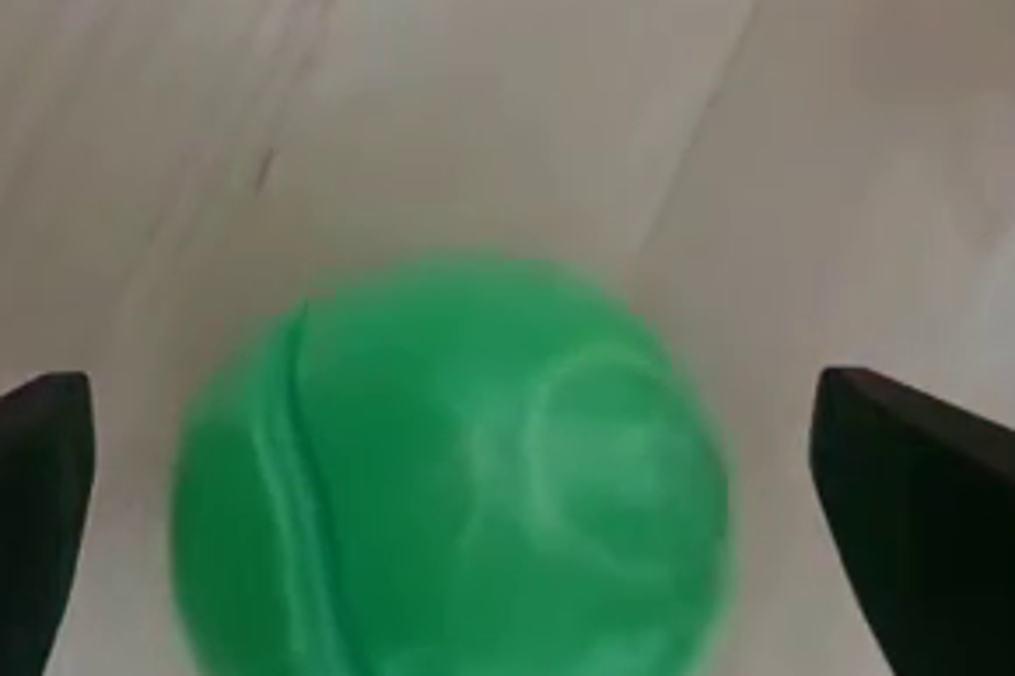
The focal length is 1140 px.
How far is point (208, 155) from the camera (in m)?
0.12
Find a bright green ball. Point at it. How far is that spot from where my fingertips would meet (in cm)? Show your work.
Where the fingertips would meet: pixel (452, 419), depth ≈ 10.9 cm
Bright green ball: pixel (449, 530), depth ≈ 8.2 cm
Forward = object depth − fingertip depth = 8.2 − 10.9 = -2.7 cm
Right of the fingertips ≈ -0.3 cm
Down from the fingertips ≈ 0.4 cm
Straight-line distance = √(forward² + right² + down²) = √((-2.7)² + (-0.3)² + 0.4²) = 2.7 cm
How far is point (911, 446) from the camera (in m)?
0.09
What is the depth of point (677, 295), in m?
0.13
